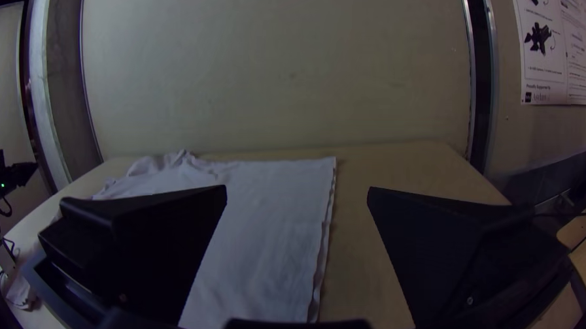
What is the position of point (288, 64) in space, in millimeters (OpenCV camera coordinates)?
(-13, -247, 516)

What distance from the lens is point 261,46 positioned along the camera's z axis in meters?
0.509

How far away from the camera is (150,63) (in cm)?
58.1

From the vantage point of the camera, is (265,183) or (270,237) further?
(265,183)

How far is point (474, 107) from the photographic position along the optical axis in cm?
45.1

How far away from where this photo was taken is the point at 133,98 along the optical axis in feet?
2.128

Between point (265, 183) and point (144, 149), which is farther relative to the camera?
point (144, 149)

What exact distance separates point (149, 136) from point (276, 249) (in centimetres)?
68.8

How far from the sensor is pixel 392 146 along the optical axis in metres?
0.510

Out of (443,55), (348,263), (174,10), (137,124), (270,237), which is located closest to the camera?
(348,263)

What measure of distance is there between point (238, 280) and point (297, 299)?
2.80 inches

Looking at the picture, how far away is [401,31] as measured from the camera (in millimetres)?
426

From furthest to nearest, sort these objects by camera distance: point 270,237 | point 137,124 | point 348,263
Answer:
point 137,124 → point 270,237 → point 348,263

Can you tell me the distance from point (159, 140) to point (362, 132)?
26.06 inches

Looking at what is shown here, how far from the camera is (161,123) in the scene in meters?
0.663

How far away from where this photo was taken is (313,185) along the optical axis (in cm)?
40.0

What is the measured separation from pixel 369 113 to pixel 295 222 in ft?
1.154

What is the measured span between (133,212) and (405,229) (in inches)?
3.52

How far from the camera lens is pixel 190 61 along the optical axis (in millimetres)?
557

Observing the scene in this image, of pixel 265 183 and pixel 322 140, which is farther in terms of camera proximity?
pixel 322 140

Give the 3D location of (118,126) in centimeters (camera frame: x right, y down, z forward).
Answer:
(-72.7, -12.7, 71.6)

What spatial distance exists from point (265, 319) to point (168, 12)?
0.785 meters

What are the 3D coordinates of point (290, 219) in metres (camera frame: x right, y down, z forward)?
(-0.004, 0.080, 0.322)
